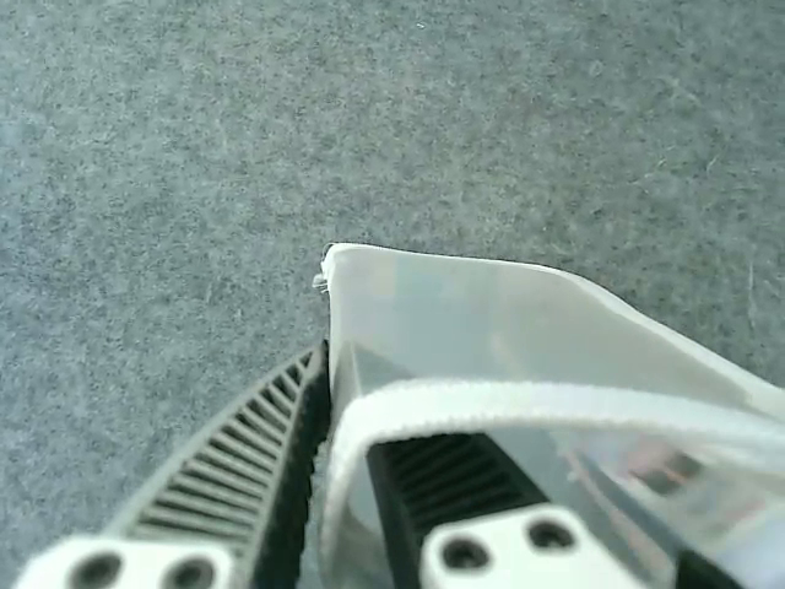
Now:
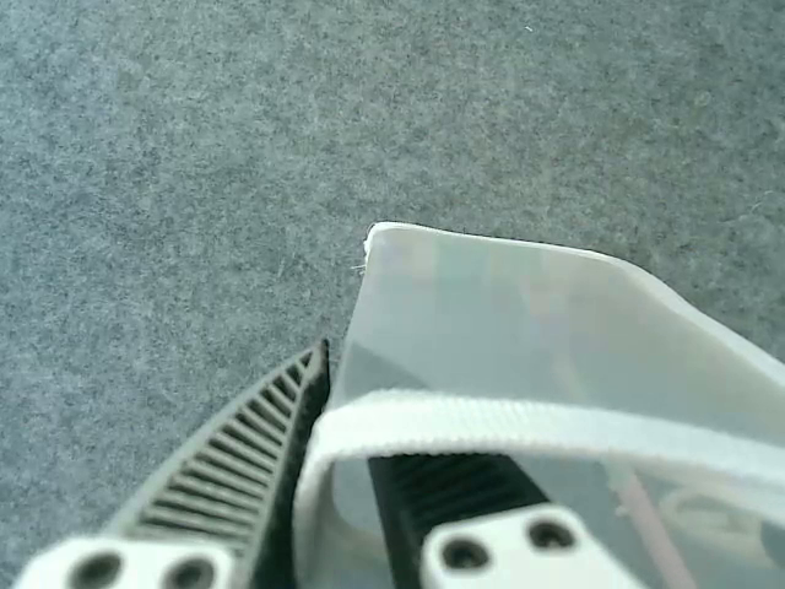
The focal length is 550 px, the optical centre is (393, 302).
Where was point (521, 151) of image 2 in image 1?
[429, 144]
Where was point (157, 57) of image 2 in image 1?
[59, 105]
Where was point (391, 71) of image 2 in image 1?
[292, 86]
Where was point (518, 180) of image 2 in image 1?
[429, 173]
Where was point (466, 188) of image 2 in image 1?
[381, 187]
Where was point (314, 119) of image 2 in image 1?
[223, 143]
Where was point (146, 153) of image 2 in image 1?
[60, 201]
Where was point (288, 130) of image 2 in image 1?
[199, 157]
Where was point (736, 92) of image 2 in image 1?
[627, 57]
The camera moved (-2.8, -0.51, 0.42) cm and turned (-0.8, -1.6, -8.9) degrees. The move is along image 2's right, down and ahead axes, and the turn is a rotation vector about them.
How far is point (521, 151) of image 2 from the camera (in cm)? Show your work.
In image 1: (429, 144)
Lens distortion: small
Without the rotation = (429, 144) rotated by (0.8, 1.6, 8.9) degrees = (469, 144)
Shift in x = 469 - 521 = -52 px
Pixels from centre = 469 - 393 = 76 px
Depth = (focal length * move right - pixels from centre * move ahead) / shift = (550 * (-2.8) - 76 * 0.42) / (-52) = (-1540 - 31.92) / (-52) = -1571.92 / (-52) = 30.2 cm
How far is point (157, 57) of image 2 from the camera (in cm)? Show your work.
In image 1: (59, 105)
Lens distortion: small
Without the rotation = (59, 105) rotated by (0.8, 1.6, 8.9) degrees = (112, 52)
Shift in x = 112 - 157 = -45 px
Pixels from centre = 112 - 393 = -281 px
Depth = (focal length * move right - pixels from centre * move ahead) / shift = (550 * (-2.8) - (-281) * 0.42) / (-45) = (-1540 - (-118.02)) / (-45) = -1421.98 / (-45) = 31.6 cm
